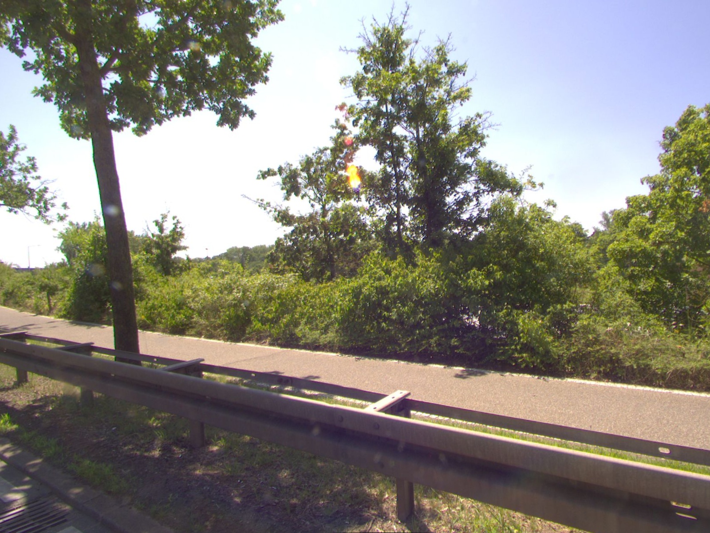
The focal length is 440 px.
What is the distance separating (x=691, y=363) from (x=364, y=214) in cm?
699

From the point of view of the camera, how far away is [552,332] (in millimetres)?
5626

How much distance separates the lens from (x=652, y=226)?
23.3 ft

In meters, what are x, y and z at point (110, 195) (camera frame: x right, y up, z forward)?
(-2.99, 0.84, 5.55)

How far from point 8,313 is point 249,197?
988 centimetres

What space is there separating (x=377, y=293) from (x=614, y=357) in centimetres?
361

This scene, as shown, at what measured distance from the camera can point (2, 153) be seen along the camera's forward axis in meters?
12.1

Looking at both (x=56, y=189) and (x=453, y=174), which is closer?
(x=453, y=174)

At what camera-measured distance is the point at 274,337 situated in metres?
8.52

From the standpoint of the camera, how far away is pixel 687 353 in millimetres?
4676

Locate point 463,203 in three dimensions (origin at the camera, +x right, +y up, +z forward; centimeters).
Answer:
(232, 130, 924)

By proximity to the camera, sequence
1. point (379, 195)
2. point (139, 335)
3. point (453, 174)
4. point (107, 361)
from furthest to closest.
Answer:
1. point (379, 195)
2. point (453, 174)
3. point (107, 361)
4. point (139, 335)

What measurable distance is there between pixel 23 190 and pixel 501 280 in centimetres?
1513

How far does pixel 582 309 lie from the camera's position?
664cm

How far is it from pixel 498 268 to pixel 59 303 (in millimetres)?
17579

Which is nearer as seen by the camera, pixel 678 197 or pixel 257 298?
pixel 678 197

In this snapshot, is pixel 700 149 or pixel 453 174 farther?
pixel 453 174

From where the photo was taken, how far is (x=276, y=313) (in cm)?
950

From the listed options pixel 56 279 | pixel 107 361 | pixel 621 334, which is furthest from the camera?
pixel 56 279

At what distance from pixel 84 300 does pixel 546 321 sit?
43.4 feet

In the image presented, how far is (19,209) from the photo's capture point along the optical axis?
14526 mm

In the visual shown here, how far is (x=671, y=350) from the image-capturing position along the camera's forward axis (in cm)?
479

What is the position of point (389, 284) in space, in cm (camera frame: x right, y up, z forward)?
(57, -29, 704)
